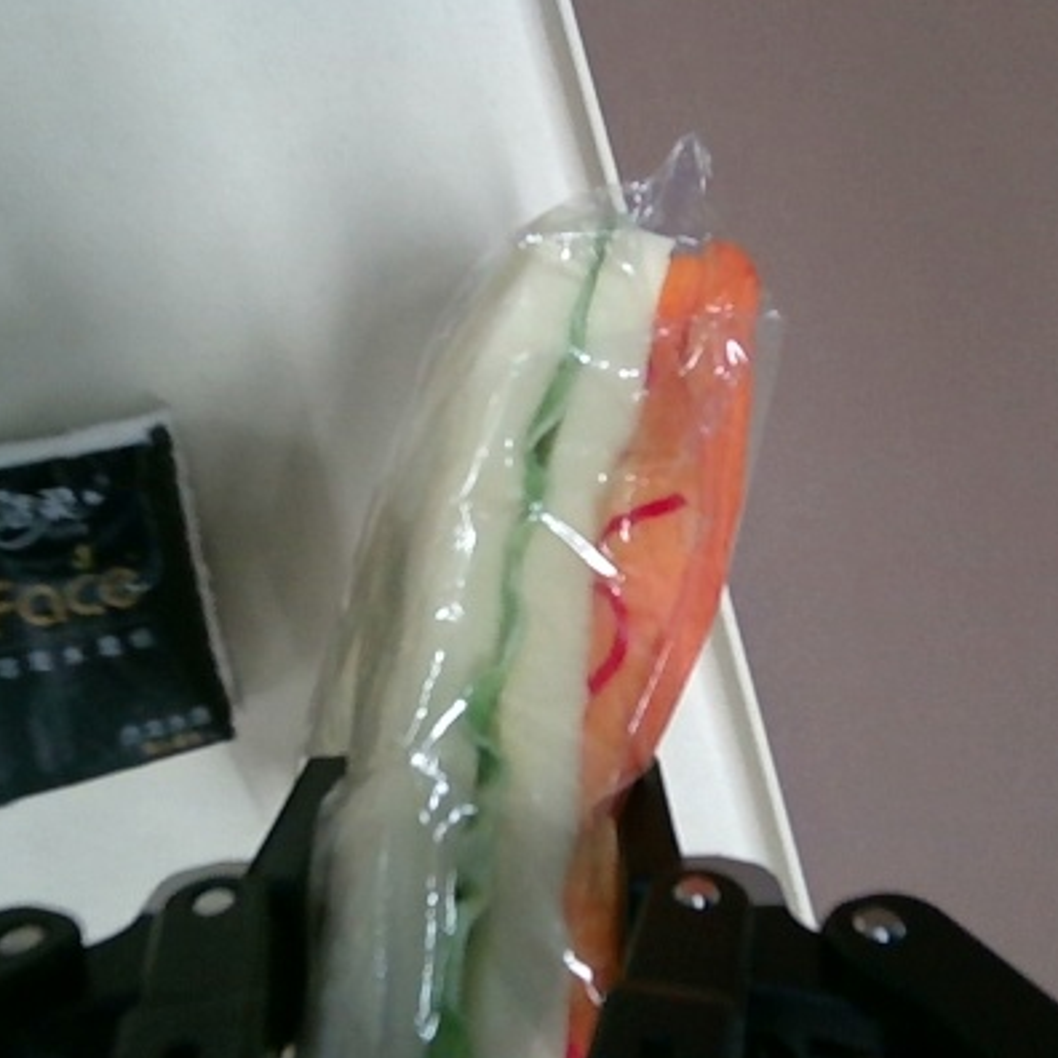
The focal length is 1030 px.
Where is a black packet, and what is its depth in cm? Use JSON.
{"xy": [57, 551], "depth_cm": 21.4}
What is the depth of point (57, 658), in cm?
21.5
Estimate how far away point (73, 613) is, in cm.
21.5
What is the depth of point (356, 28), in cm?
25.1
